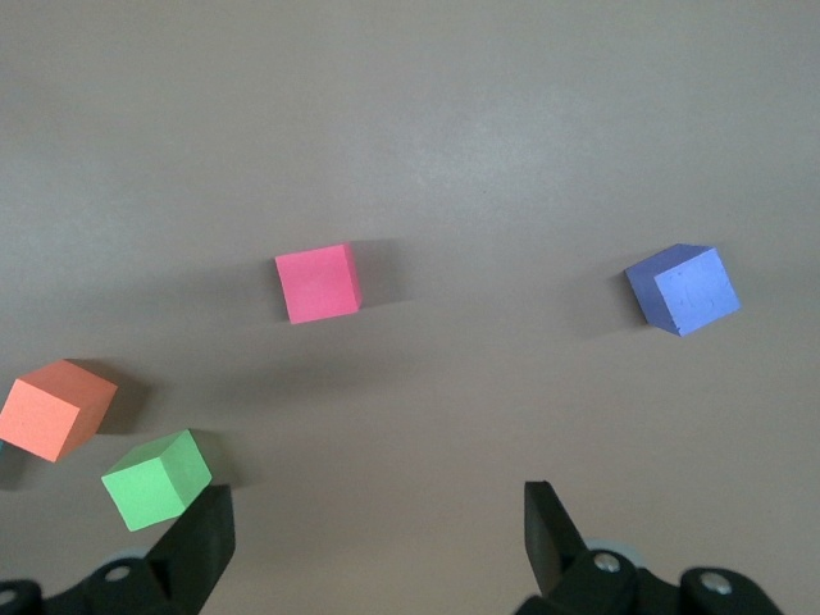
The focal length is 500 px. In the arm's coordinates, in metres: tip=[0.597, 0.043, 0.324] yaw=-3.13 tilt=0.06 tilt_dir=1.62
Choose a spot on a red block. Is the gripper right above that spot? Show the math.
Red block: at (320, 281)
Where the gripper would land: (397, 310)
Error right in the image: about -0.063 m
Error up in the image: about 0.037 m
Image right, in the arm's axes = (cos(yaw), sin(yaw)) = (cos(-3.13), sin(-3.13)) = (-1.000, -0.012)
Image up, in the arm's axes = (-sin(yaw), cos(yaw)) = (0.012, -1.000)
Move = error right * image right + error up * image up = -0.063 * (-1.000, -0.012) + 0.037 * (0.012, -1.000) = (0.063, -0.036) m
Goal = tip + move = (0.597, 0.043) + (0.063, -0.036) = (0.660, 0.007) m
Length of the move = sqrt(0.063^2 + (-0.036)^2) = 0.073 m
Lined up (within 0.02 m)? 0.073 >= 0.02, so no
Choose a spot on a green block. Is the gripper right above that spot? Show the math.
Green block: at (160, 477)
Where the gripper would land: (397, 310)
Error right in the image: about -0.216 m
Error up in the image: about -0.141 m
Image right, in the arm's axes = (cos(yaw), sin(yaw)) = (cos(-3.13), sin(-3.13)) = (-1.000, -0.012)
Image up, in the arm's axes = (-sin(yaw), cos(yaw)) = (0.012, -1.000)
Move = error right * image right + error up * image up = -0.216 * (-1.000, -0.012) + (-0.141) * (0.012, -1.000) = (0.214, 0.144) m
Goal = tip + move = (0.597, 0.043) + (0.214, 0.144) = (0.811, 0.187) m
Length of the move = sqrt(0.214^2 + 0.144^2) = 0.258 m
Lined up (within 0.02 m)? 0.258 >= 0.02, so no
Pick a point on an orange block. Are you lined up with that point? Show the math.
Orange block: at (55, 409)
Where the gripper would land: (397, 310)
Error right in the image: about -0.300 m
Error up in the image: about -0.074 m
Image right, in the arm's axes = (cos(yaw), sin(yaw)) = (cos(-3.13), sin(-3.13)) = (-1.000, -0.012)
Image up, in the arm's axes = (-sin(yaw), cos(yaw)) = (0.012, -1.000)
Move = error right * image right + error up * image up = -0.300 * (-1.000, -0.012) + (-0.074) * (0.012, -1.000) = (0.299, 0.078) m
Goal = tip + move = (0.597, 0.043) + (0.299, 0.078) = (0.896, 0.121) m
Length of the move = sqrt(0.299^2 + 0.078^2) = 0.309 m
Lined up (within 0.02 m)? 0.309 >= 0.02, so no
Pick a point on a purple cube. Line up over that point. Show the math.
Purple cube: at (682, 285)
Where the gripper would land: (397, 310)
Error right in the image: about 0.249 m
Error up in the image: about 0.030 m
Image right, in the arm's axes = (cos(yaw), sin(yaw)) = (cos(-3.13), sin(-3.13)) = (-1.000, -0.012)
Image up, in the arm's axes = (-sin(yaw), cos(yaw)) = (0.012, -1.000)
Move = error right * image right + error up * image up = 0.249 * (-1.000, -0.012) + 0.030 * (0.012, -1.000) = (-0.249, -0.033) m
Goal = tip + move = (0.597, 0.043) + (-0.249, -0.033) = (0.348, 0.010) m
Length of the move = sqrt((-0.249)^2 + (-0.033)^2) = 0.251 m
Lined up before moving (within 0.02 m)? 0.251 >= 0.02, so no
